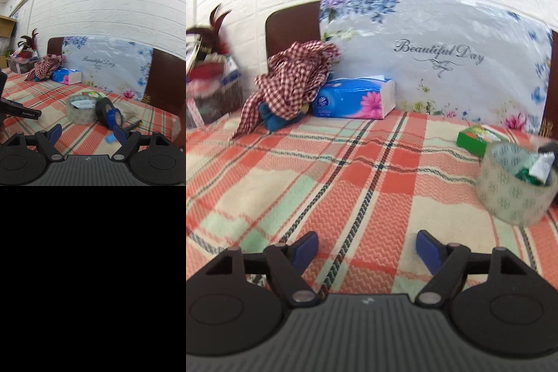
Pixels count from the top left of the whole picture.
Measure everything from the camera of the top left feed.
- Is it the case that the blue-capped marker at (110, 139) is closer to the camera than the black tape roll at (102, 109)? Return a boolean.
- true
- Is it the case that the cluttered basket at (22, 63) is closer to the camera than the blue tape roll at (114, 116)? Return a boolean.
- false
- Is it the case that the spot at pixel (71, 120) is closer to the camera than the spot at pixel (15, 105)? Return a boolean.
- false
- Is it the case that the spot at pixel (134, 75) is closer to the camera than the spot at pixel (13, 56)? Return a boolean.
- true
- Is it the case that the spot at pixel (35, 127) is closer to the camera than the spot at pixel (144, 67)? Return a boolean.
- true
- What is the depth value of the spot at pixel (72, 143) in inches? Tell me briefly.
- Looks like 7.9 inches.
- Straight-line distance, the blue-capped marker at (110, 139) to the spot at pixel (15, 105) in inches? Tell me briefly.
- Straight line: 8.4 inches.
